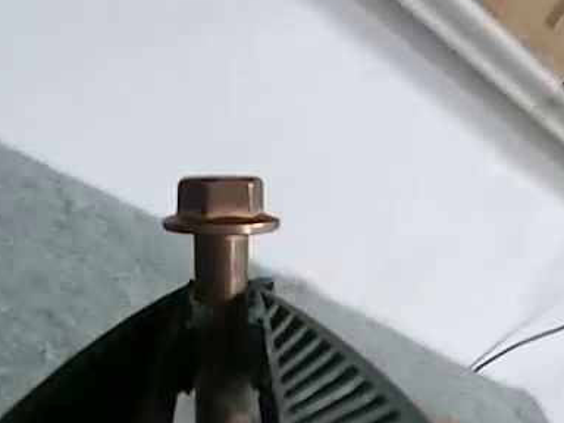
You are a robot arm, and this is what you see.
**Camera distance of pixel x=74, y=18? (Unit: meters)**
0.41 m.

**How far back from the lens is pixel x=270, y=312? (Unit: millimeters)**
118 mm.

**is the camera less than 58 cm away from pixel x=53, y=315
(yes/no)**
Yes.

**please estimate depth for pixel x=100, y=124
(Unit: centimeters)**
46 cm.

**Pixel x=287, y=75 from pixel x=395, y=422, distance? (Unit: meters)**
0.41 m.

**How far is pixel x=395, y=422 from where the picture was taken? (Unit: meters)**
0.09 m.

